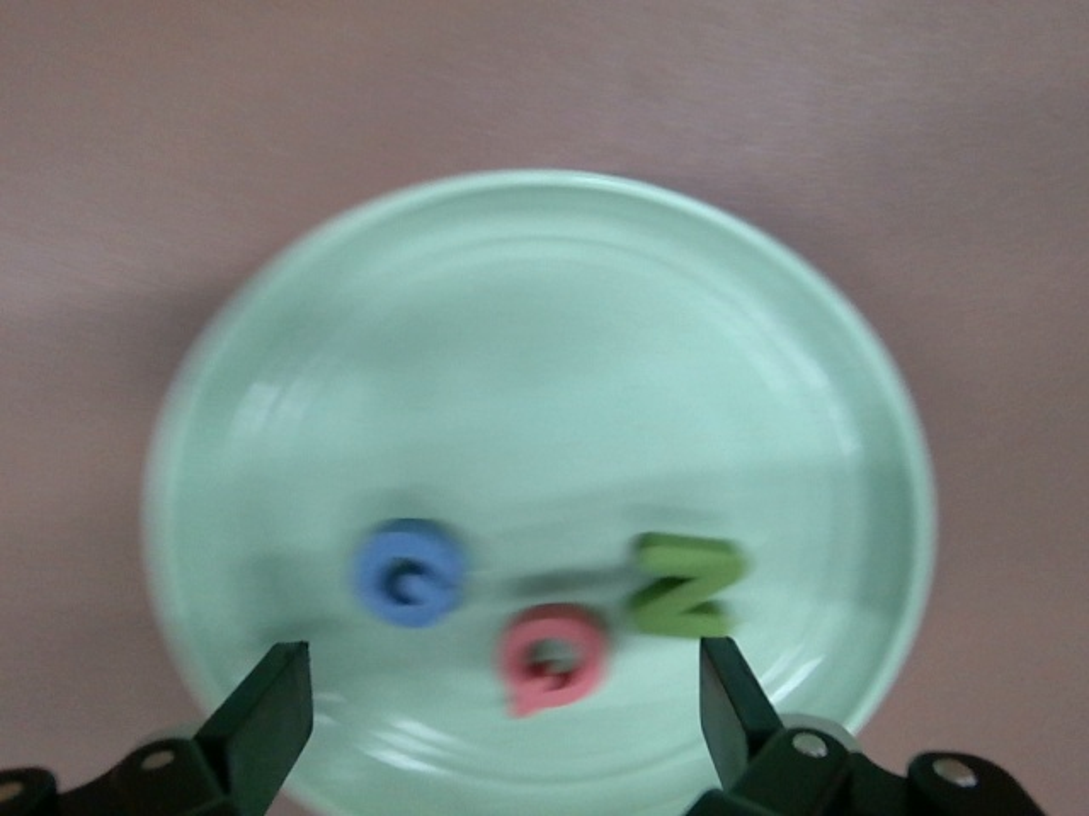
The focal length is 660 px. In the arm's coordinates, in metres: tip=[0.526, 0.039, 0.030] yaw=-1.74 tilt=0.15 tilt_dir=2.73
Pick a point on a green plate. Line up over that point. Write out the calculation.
Green plate: at (553, 364)
Where the gripper would land: (514, 584)
Offset right in the picture ~ 0.012 m
Offset up in the picture ~ 0.066 m
Picture right, in the arm's axes = (cos(yaw), sin(yaw)) = (cos(-1.74), sin(-1.74)) = (-0.168, -0.986)
Picture up, in the arm's axes = (-sin(yaw), cos(yaw)) = (0.986, -0.168)
Move = offset right * picture right + offset up * picture up = 0.012 * (-0.168, -0.986) + 0.066 * (0.986, -0.168) = (0.063, -0.023) m
New position = tip + move = (0.526, 0.039) + (0.063, -0.023) = (0.589, 0.016) m
Distance to move = sqrt(0.063**2 + (-0.023)**2) = 0.067 m
Lined up before moving (within 0.02 m)? 0.067 >= 0.02, so no
